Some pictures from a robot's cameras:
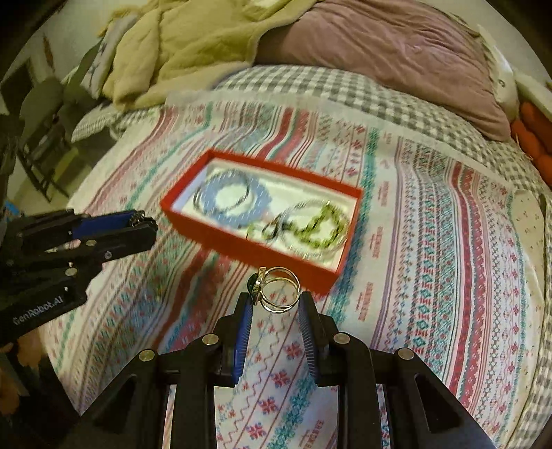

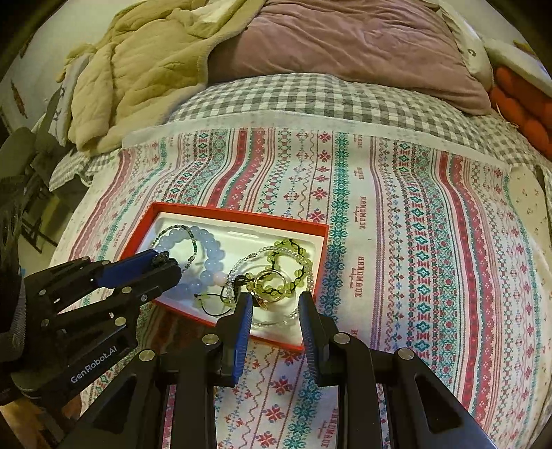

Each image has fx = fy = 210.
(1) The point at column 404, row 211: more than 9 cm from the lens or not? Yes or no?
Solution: yes
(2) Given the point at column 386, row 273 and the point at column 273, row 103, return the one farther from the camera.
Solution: the point at column 273, row 103
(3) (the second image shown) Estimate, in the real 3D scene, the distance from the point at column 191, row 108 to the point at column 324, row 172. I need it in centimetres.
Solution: 30.4 cm
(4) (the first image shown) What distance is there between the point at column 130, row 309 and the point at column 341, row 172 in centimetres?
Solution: 30.3 cm
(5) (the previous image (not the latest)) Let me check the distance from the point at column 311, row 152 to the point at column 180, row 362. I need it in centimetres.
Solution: 29.3 cm
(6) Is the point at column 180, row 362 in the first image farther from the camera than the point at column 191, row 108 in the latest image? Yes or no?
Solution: no
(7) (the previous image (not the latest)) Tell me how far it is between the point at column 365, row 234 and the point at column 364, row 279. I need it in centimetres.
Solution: 5.1 cm
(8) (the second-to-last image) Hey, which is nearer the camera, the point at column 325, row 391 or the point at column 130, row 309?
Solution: the point at column 325, row 391
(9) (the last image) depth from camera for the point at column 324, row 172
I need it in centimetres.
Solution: 26.4 cm
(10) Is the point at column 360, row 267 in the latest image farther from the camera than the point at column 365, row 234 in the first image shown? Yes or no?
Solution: no
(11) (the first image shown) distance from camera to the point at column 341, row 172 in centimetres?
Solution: 26.5 cm
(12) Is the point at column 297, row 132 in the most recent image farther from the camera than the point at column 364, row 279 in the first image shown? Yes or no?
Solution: yes
